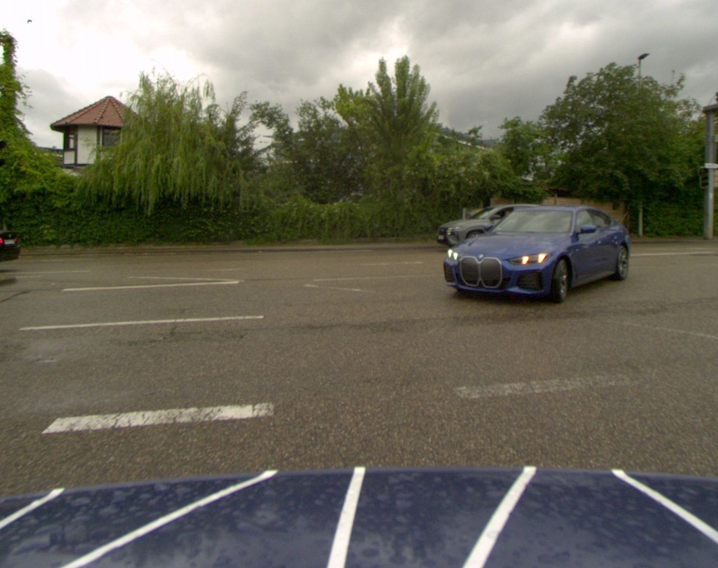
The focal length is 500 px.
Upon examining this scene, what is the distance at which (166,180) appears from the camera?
1995 cm

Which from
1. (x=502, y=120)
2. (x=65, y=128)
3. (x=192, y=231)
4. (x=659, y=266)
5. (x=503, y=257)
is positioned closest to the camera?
(x=503, y=257)

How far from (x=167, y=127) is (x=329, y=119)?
25.4 feet

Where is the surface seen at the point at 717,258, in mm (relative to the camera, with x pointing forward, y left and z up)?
(12916, -9203, 693)

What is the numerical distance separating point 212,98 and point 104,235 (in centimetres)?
749

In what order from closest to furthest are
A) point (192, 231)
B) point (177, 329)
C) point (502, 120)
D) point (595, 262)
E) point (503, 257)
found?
1. point (177, 329)
2. point (503, 257)
3. point (595, 262)
4. point (192, 231)
5. point (502, 120)

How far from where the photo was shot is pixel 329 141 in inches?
1042

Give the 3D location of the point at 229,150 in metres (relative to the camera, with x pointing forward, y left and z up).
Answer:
(22.11, 5.85, 6.04)

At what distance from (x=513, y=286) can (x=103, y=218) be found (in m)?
19.3

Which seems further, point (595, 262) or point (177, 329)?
point (595, 262)

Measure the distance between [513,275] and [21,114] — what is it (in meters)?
21.5

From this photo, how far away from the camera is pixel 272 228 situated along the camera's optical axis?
21.8 metres

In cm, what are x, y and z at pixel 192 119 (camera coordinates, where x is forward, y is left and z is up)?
(2082, 710, 705)

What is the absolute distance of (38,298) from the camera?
9.44 m

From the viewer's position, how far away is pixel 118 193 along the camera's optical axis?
19.9 metres

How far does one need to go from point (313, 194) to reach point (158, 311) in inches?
745

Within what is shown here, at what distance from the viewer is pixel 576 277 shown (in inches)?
323

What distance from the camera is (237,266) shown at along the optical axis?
1452 cm

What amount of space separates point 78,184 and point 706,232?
2795 cm

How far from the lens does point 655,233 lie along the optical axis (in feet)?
79.4

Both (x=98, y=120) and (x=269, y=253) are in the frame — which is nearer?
(x=269, y=253)

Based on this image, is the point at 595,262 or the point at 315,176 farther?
the point at 315,176

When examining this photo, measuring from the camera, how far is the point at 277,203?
22.3m
